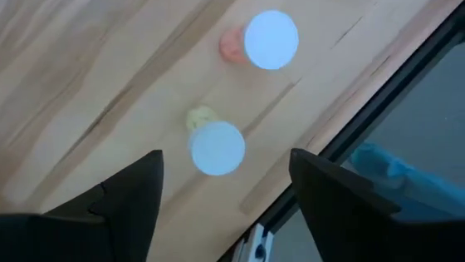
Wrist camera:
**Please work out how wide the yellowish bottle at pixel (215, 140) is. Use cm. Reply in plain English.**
Looks like 3.1 cm.

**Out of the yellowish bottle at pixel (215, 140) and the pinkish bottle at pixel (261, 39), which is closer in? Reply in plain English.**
the pinkish bottle

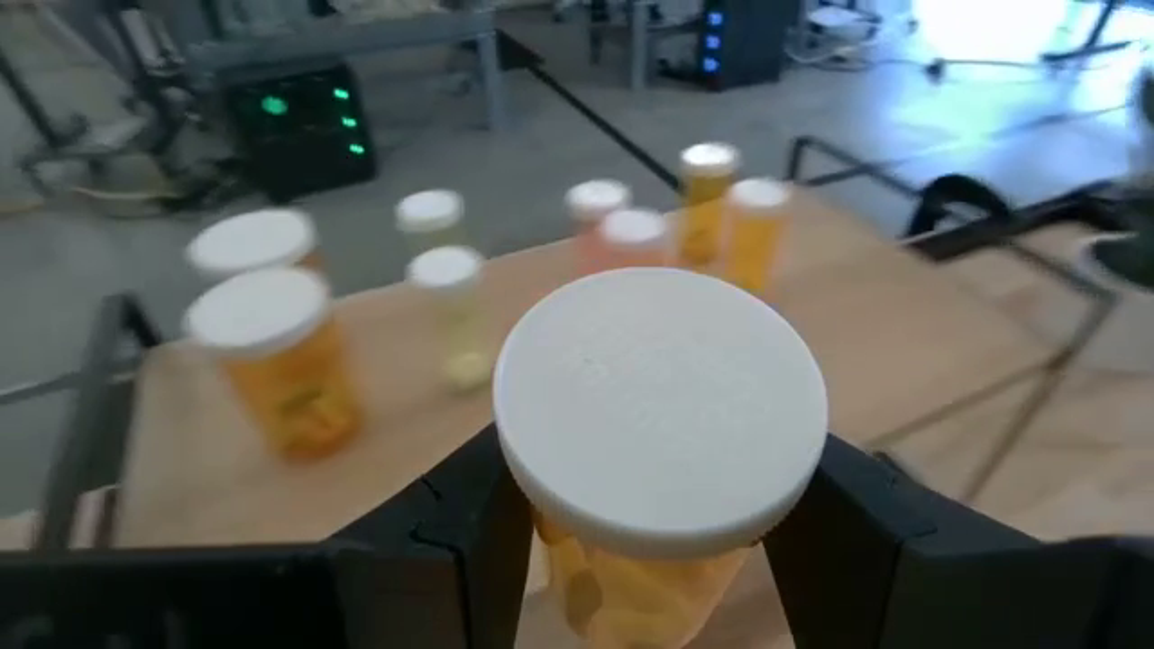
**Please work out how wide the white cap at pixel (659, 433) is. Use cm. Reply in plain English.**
Looks like 4.2 cm.

